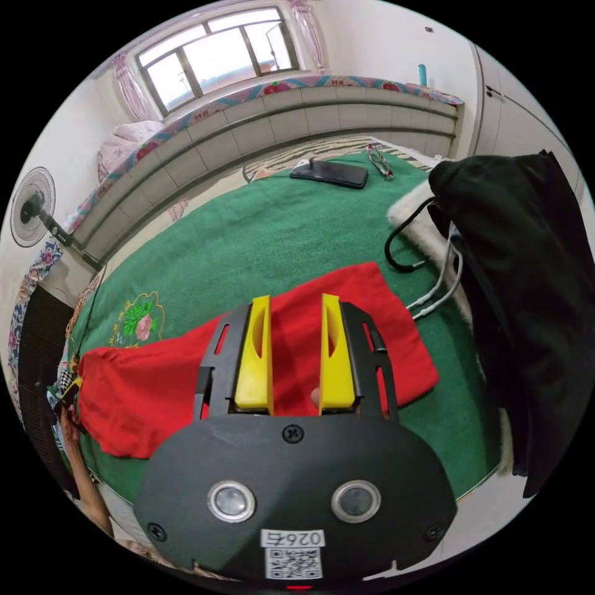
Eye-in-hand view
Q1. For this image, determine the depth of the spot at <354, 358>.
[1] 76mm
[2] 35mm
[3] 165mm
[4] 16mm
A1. [1] 76mm

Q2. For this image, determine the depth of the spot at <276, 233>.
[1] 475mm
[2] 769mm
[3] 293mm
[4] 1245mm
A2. [3] 293mm

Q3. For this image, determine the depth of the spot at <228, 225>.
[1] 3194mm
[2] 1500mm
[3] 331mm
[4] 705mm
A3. [3] 331mm

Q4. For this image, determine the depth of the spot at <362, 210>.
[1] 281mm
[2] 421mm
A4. [1] 281mm

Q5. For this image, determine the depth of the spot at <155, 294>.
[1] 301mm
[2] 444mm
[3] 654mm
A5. [1] 301mm

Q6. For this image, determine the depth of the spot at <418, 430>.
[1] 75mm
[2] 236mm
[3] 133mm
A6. [3] 133mm

